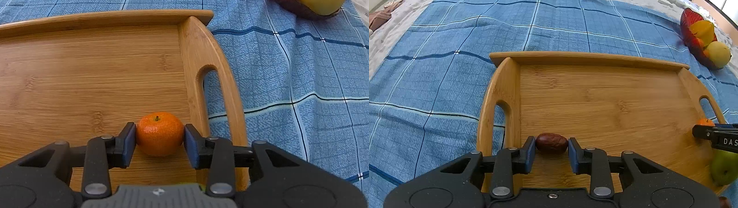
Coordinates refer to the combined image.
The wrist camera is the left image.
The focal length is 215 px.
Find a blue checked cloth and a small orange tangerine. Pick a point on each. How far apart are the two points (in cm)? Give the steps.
Blue checked cloth: at (291, 64), depth ≈ 21.8 cm
Small orange tangerine: at (158, 133), depth ≈ 12.9 cm
Offset across the image ≈ 16.3 cm
Depth offset = 21.8 − 12.9 = 8.9 cm
Total distance = √(offset across the image² + depth offset²) = √(16.3² + 8.9²) = 18.6 cm
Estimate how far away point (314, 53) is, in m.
0.23
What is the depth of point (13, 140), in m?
0.17
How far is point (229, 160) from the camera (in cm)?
7.5
